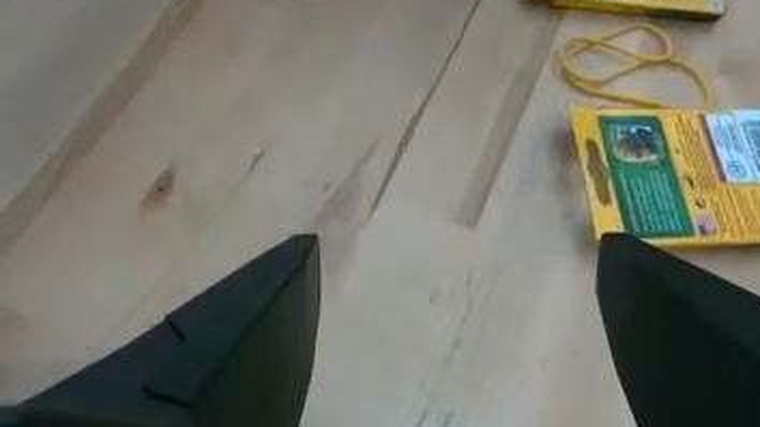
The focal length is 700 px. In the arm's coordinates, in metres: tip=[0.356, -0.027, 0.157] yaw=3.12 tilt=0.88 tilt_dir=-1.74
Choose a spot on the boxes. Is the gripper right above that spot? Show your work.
Boxes: pixel (696, 174)
Where the gripper would land: (351, 416)
Error right in the image ≈ 0.157 m
Error up in the image ≈ 0.106 m
Image right, in the arm's axes = (cos(yaw), sin(yaw)) = (cos(3.12), sin(3.12)) = (-1.000, 0.022)
Image up, in the arm's axes = (-sin(yaw), cos(yaw)) = (-0.022, -1.000)
Move = error right * image right + error up * image up = 0.157 * (-1.000, 0.022) + 0.106 * (-0.022, -1.000) = (-0.159, -0.103) m
Goal = tip + move = (0.356, -0.027) + (-0.159, -0.103) = (0.197, -0.130) m
Distance to move = sqrt((-0.159)^2 + (-0.103)^2) = 0.189 m
Lined up (within 0.02 m)? 0.189 >= 0.02, so no
